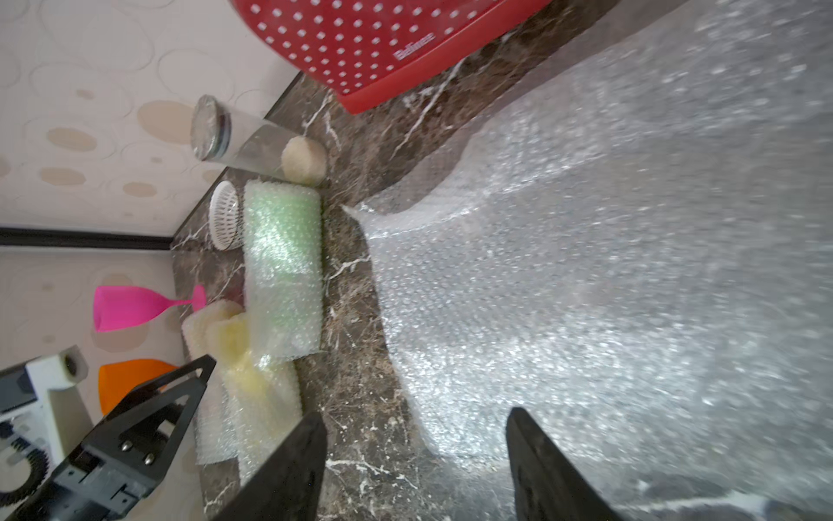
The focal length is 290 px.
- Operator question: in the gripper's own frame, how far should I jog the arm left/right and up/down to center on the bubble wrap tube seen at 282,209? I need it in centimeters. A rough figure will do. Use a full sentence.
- The alignment correction needed for the bubble wrap tube seen at 282,209 in gripper coordinates is 17 cm left and 3 cm down.
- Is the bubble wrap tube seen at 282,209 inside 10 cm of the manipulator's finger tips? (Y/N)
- N.
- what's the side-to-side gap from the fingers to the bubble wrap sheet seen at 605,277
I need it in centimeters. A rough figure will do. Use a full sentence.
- The side offset from the fingertips to the bubble wrap sheet seen at 605,277 works out to 16 cm right.
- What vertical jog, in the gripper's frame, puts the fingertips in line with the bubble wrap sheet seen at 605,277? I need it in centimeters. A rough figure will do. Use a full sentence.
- For the arm to point straight at the bubble wrap sheet seen at 605,277, its up/down shift in the end effector's frame is 3 cm down.
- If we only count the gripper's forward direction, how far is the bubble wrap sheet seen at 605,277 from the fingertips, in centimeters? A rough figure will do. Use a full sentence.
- Along where the gripper points, the separation between its tips and the bubble wrap sheet seen at 605,277 is 15 cm.
